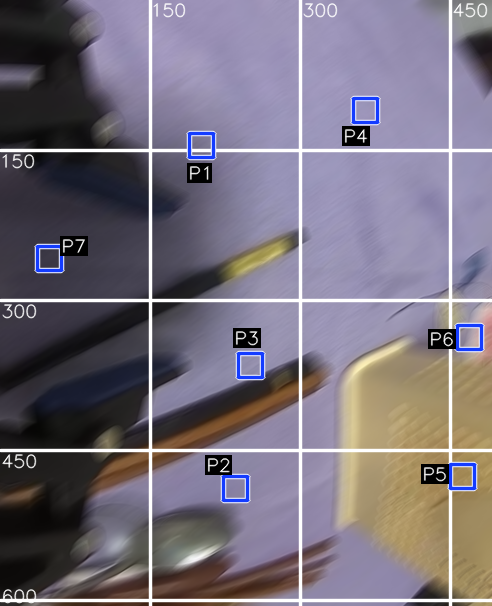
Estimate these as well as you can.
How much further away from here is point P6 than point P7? about 17 cm
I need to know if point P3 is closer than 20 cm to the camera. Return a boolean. true
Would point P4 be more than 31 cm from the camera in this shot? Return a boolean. false
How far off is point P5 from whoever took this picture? about 13 cm
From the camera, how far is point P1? about 13 cm
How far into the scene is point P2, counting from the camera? about 16 cm
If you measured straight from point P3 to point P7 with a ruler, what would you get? about 9 cm
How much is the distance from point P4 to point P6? about 22 cm
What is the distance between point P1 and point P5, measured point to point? about 18 cm
